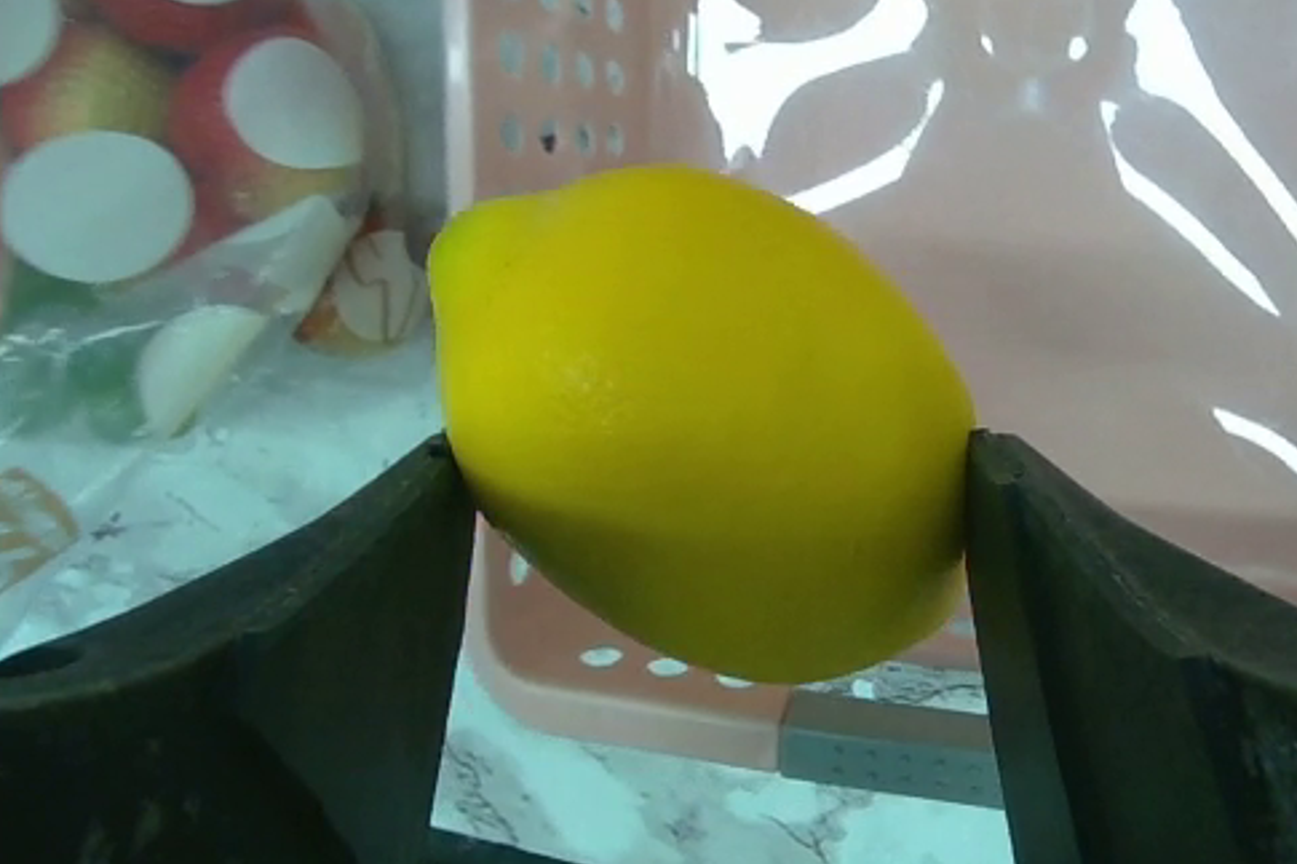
[request] width of the lemon at pixel <710, 418>? I need it in inches.
[reply] 2.6 inches
